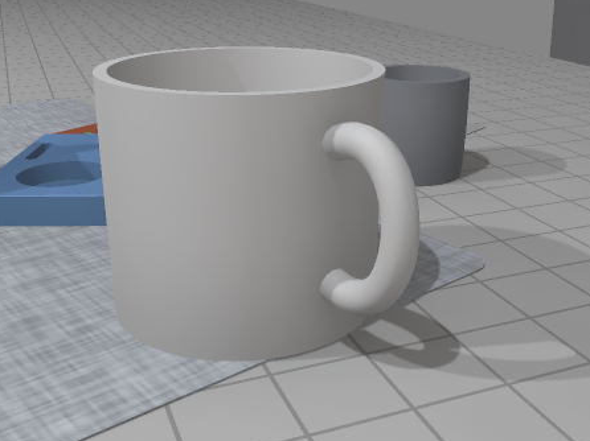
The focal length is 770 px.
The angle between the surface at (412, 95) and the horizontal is 90 deg.
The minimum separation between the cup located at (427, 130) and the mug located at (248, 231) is 8.9 cm.
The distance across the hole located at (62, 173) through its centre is 3.8 cm.
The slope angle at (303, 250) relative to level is 89 deg.
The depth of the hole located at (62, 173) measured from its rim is 0.9 cm.
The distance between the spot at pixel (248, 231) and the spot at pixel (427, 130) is 17.4 cm.
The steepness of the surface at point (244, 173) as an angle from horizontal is 89 deg.
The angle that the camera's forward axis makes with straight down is 69 deg.
